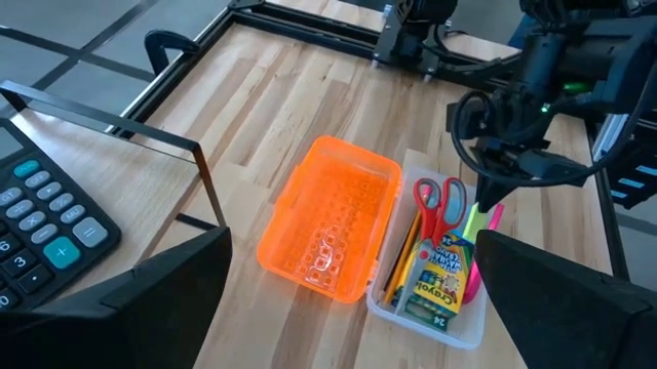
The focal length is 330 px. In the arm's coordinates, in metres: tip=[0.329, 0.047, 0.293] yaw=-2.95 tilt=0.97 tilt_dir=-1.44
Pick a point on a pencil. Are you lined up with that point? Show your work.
Pencil: pixel (412, 235)
Going straight down, the gripper lands at: (315, 367)
Gap right in the picture ≈ 0.123 m
Gap up in the picture ≈ 0.154 m
Picture right, in the arm's axes = (cos(yaw), sin(yaw)) = (cos(-2.95), sin(-2.95)) = (-0.982, -0.190)
Picture up, in the arm's axes = (-sin(yaw), cos(yaw)) = (0.190, -0.982)
Move = gap right × picture right + gap up × picture up = 0.123 × (-0.982, -0.190) + 0.154 × (0.190, -0.982) = (-0.092, -0.175) m
Target = tip + move = (0.329, 0.047) + (-0.092, -0.175) = (0.237, -0.128) m
Distance to move = √((-0.092)² + (-0.175)²) = 0.198 m
Lined up (within 0.02 m)? 0.198 ≥ 0.02, so no
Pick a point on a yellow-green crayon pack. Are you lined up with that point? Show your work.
Yellow-green crayon pack: pixel (436, 297)
Going straight down, the gripper lands at: (315, 367)
Gap right in the picture ≈ 0.137 m
Gap up in the picture ≈ 0.069 m
Picture right, in the arm's axes = (cos(yaw), sin(yaw)) = (cos(-2.95), sin(-2.95)) = (-0.982, -0.190)
Picture up, in the arm's axes = (-sin(yaw), cos(yaw)) = (0.190, -0.982)
Move = gap right × picture right + gap up × picture up = 0.137 × (-0.982, -0.190) + 0.069 × (0.190, -0.982) = (-0.121, -0.094) m
Target = tip + move = (0.329, 0.047) + (-0.121, -0.094) = (0.208, -0.047) m
Distance to move = √((-0.121)² + (-0.094)²) = 0.153 m
Lined up (within 0.02 m)? 0.153 ≥ 0.02, so no
